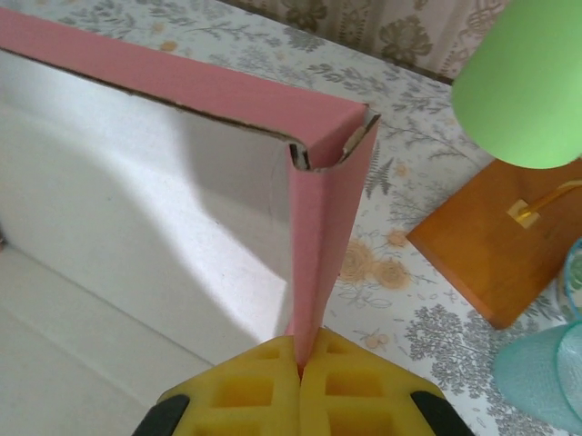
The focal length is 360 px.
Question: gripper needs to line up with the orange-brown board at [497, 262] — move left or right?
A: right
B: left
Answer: A

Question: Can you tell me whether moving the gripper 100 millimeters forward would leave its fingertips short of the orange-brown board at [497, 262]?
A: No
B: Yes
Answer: B

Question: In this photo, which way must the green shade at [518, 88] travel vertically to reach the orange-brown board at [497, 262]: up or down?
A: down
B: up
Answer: A

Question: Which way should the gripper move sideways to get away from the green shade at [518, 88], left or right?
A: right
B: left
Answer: B

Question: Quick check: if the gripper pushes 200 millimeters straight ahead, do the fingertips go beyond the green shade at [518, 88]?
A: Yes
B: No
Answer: A

